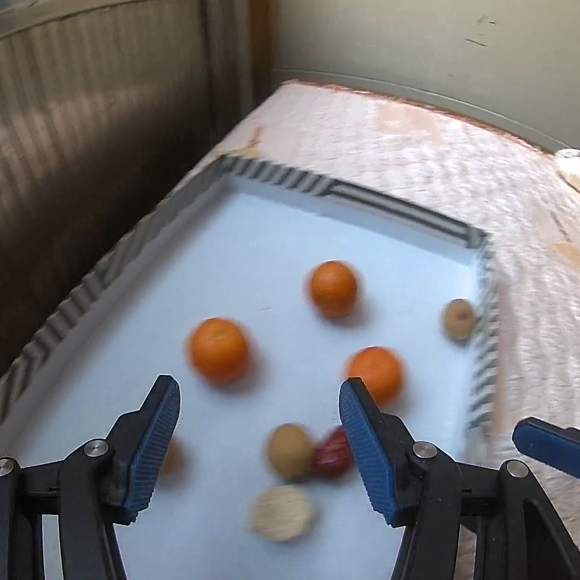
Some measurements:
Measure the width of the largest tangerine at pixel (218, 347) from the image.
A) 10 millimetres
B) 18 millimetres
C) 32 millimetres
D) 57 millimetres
C
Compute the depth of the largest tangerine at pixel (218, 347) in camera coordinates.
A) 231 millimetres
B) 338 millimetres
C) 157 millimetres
C
